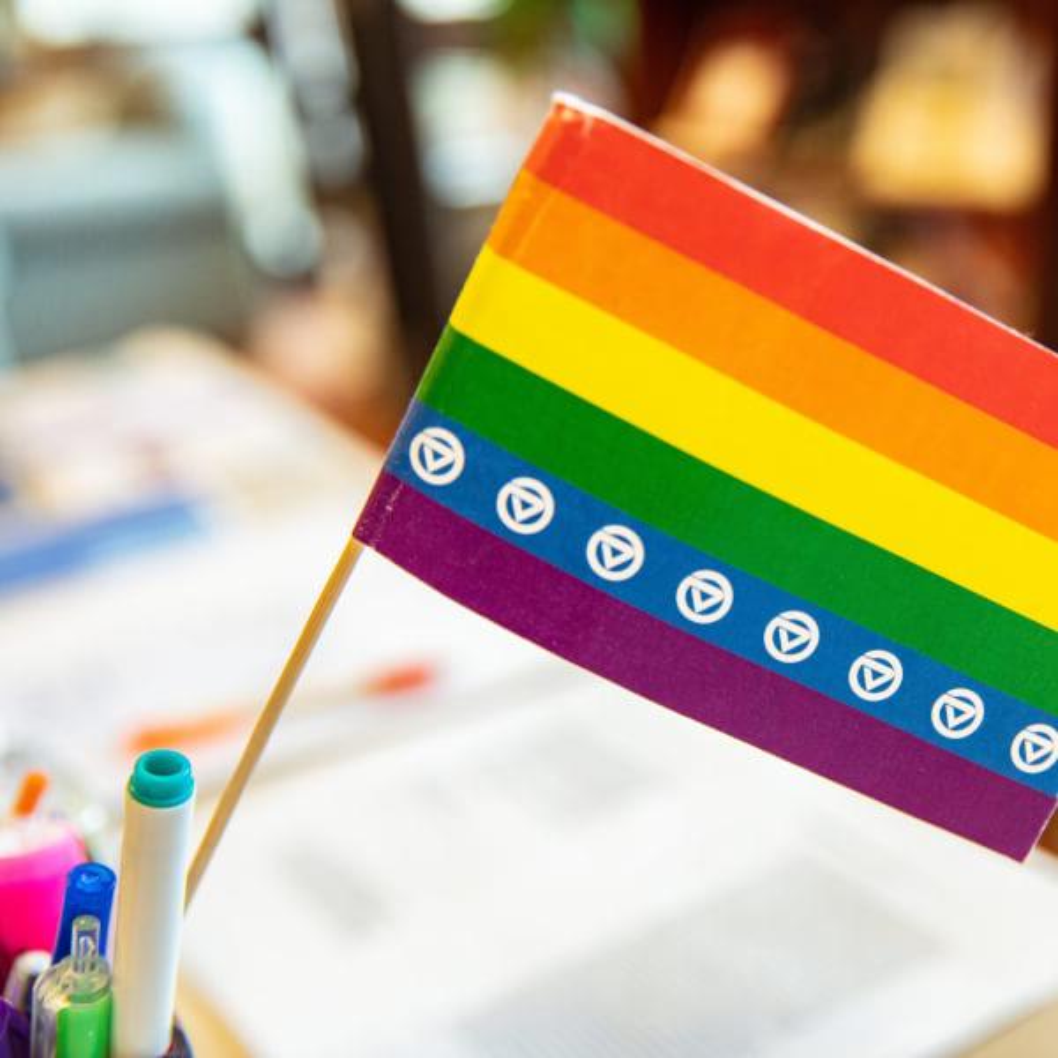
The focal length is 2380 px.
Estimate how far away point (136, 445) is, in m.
1.101
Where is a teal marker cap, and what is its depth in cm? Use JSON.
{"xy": [161, 778], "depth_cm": 45.9}
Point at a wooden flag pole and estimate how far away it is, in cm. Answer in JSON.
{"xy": [272, 716], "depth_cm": 50.9}
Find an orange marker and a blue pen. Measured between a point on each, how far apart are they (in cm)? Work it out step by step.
Orange marker: at (312, 700), depth: about 81.7 cm
Blue pen: at (85, 903), depth: about 47.8 cm
Difference in the image plane: about 2.2 cm
Depth difference = 81.7 - 47.8 = 33.9 cm
Distance = sqrt(difference in the image plane^2 + depth difference^2) = sqrt(2.2^2 + 33.9^2) = 34.0 cm
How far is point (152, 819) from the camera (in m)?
0.460
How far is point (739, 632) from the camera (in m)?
0.517
